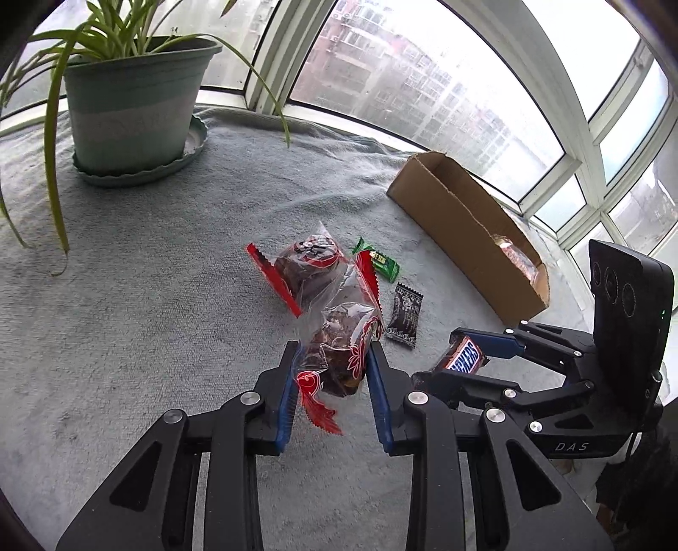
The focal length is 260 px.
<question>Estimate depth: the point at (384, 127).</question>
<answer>About 414 mm</answer>
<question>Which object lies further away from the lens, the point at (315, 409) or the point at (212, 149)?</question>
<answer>The point at (212, 149)</answer>
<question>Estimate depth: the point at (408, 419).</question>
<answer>About 70 mm</answer>
